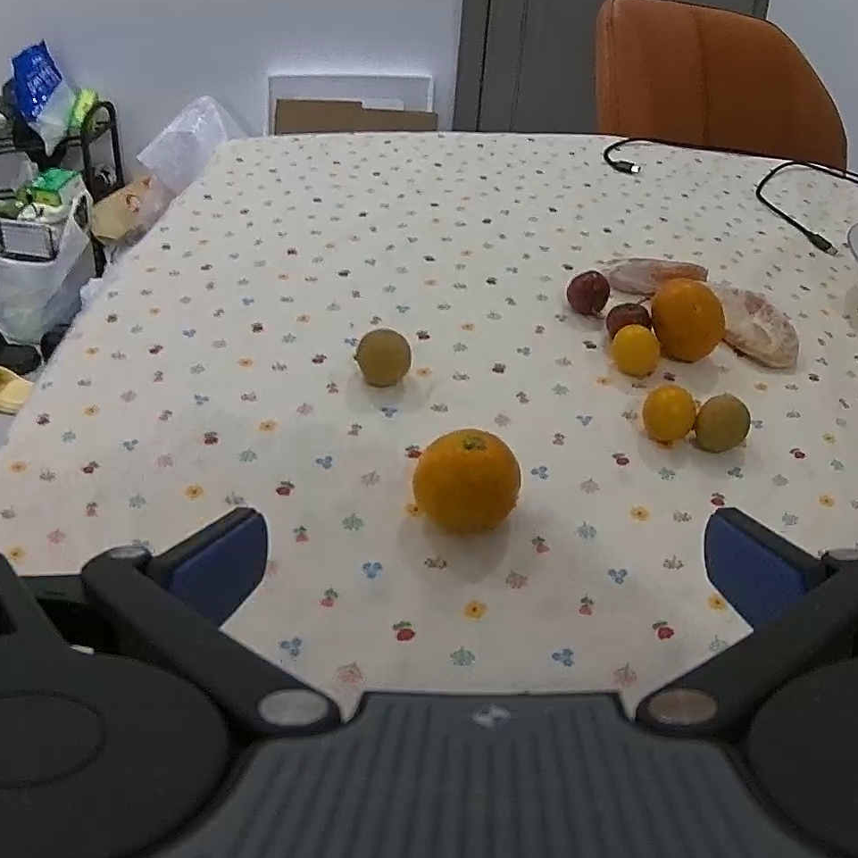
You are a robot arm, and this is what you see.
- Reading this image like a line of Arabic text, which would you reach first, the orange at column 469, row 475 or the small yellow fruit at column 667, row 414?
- The small yellow fruit.
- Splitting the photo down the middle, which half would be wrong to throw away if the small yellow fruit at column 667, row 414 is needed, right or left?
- Right.
